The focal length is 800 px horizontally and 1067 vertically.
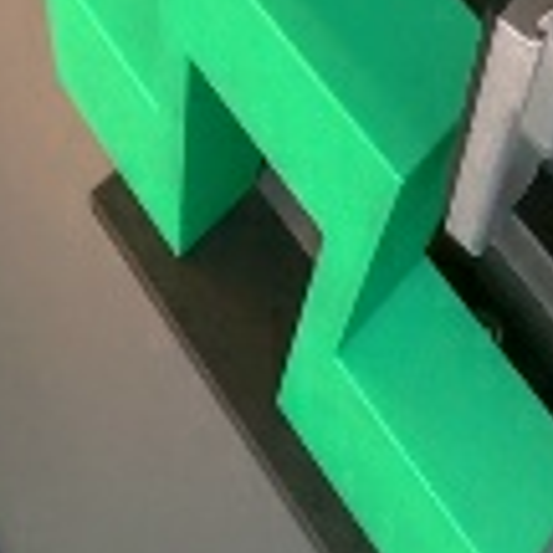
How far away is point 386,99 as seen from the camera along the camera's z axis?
130 millimetres

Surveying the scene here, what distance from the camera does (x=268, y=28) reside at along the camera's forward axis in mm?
134

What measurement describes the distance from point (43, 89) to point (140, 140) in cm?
9.4

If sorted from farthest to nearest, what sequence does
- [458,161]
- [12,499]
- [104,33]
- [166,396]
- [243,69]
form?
[12,499] → [166,396] → [104,33] → [243,69] → [458,161]

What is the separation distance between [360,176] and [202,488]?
157 mm

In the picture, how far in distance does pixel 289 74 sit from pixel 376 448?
0.235 feet

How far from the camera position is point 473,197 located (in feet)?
0.406

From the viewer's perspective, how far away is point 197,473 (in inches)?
10.67

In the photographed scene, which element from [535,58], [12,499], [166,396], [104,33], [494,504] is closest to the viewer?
[535,58]

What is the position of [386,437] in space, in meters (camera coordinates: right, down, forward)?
(0.023, 0.025, 0.172)

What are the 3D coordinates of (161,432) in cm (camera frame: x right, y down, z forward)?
(-3.9, 4.0, 27.7)

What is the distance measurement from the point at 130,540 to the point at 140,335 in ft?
0.187

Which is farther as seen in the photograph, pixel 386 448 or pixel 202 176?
pixel 202 176

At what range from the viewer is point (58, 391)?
0.299m

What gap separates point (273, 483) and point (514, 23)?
0.434 feet

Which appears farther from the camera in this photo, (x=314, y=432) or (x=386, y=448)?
(x=314, y=432)

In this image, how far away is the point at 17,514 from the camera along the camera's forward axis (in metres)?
0.317

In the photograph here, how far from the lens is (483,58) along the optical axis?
108 mm

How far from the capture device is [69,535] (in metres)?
0.305

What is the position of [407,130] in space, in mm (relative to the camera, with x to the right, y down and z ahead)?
(21, -18, 129)

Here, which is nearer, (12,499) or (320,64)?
(320,64)

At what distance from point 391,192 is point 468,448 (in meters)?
0.061

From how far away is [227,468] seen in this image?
265mm
